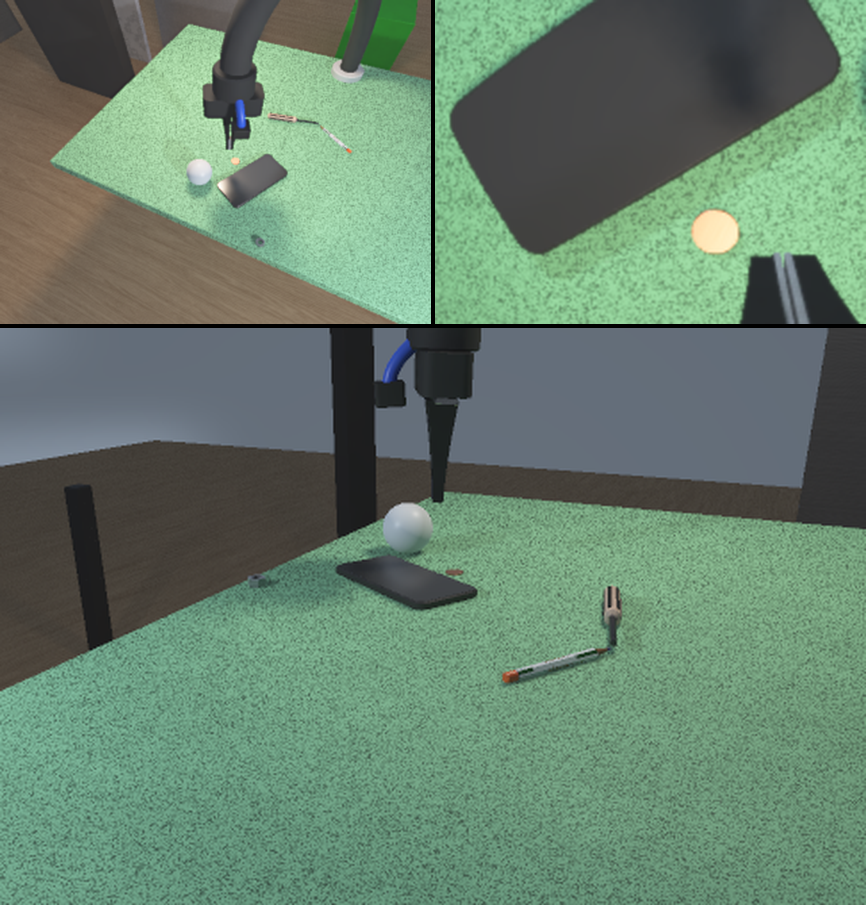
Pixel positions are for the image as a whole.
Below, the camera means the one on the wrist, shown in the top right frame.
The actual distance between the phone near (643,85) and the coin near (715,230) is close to six centimetres.
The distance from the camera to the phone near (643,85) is sixteen centimetres.
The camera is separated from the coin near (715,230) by seventeen centimetres.
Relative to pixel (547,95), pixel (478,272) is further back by three centimetres.
